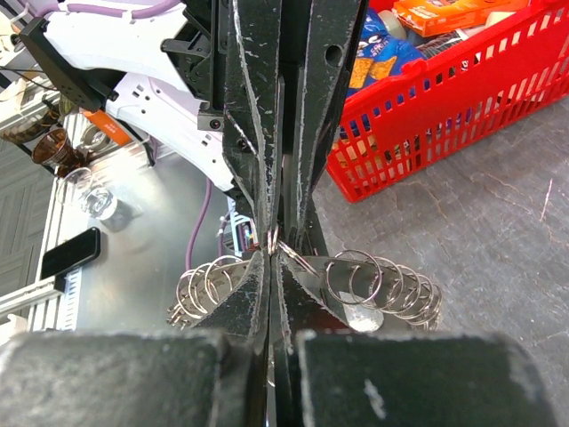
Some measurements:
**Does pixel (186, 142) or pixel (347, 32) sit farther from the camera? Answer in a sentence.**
Between pixel (186, 142) and pixel (347, 32), the object deeper in the scene is pixel (186, 142).

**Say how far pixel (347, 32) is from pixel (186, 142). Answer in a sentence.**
The distance separating pixel (347, 32) and pixel (186, 142) is roughly 38.2 centimeters.

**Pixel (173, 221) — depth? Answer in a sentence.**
The distance between the camera and pixel (173, 221) comes out to 74.9 centimeters.

